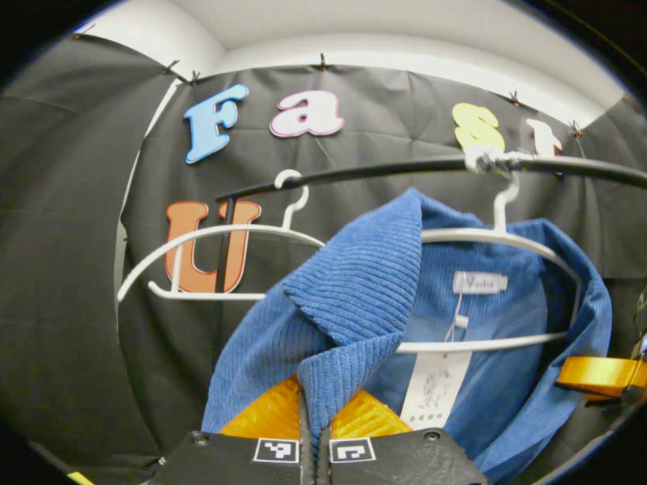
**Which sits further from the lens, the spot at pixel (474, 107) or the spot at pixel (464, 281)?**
The spot at pixel (474, 107).

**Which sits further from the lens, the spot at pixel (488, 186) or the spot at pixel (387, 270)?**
The spot at pixel (488, 186).

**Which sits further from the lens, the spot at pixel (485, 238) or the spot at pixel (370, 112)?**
The spot at pixel (370, 112).

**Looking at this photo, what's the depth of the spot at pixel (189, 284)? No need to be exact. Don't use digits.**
Sixty-one centimetres.

